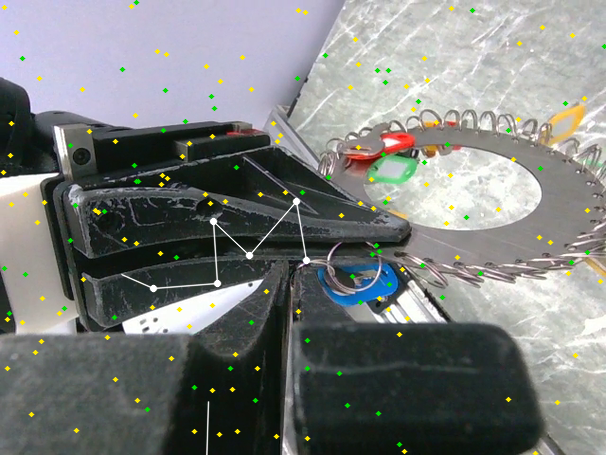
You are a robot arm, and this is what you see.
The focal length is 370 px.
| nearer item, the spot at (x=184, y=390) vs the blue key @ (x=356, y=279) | spot at (x=184, y=390) |
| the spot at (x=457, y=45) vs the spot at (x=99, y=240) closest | spot at (x=99, y=240) |
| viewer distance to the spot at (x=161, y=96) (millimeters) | 547 |
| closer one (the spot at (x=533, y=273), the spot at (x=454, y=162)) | spot at (x=533, y=273) |
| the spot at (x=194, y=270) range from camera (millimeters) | 143 |
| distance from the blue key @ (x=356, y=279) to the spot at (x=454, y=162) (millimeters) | 337 |
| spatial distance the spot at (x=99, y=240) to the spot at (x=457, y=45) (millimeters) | 444 |
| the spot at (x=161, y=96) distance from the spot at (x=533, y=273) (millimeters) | 552 |
